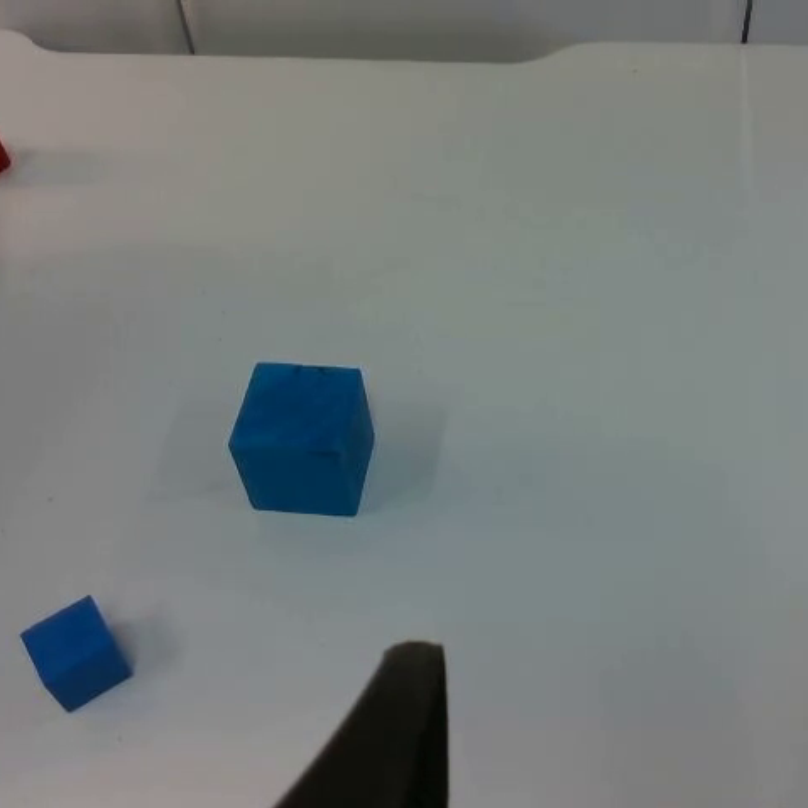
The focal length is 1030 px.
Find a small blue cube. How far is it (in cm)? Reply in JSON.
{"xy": [73, 649], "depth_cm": 40.3}
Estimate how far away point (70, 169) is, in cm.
65.3
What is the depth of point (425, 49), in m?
0.75
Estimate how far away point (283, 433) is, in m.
0.44
